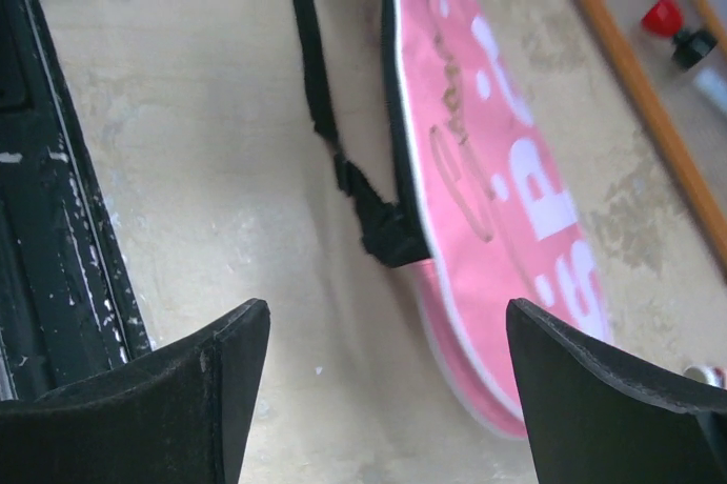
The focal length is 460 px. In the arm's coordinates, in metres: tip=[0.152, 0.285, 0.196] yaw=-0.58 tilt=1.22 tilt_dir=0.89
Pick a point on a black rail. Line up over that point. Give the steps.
Black rail: pixel (1, 210)
Spot straight below the gripper: (318, 359)
Offset right in the picture ~ -0.210 m
Offset up in the picture ~ 0.086 m
Picture right, in the arm's axes = (cos(yaw), sin(yaw)) = (cos(-0.58), sin(-0.58)) = (0.836, -0.548)
Picture up, in the arm's axes = (-sin(yaw), cos(yaw)) = (0.548, 0.836)
Move = offset right * picture right + offset up * picture up = -0.210 * (0.836, -0.548) + 0.086 * (0.548, 0.836) = (-0.128, 0.187) m
New position = tip + move = (0.152, 0.285) + (-0.128, 0.187) = (0.024, 0.472) m
Length of the move = sqrt((-0.128)**2 + 0.187**2) = 0.227 m
Lined up to begin with (within 0.02 m)? 0.227 >= 0.02, so no
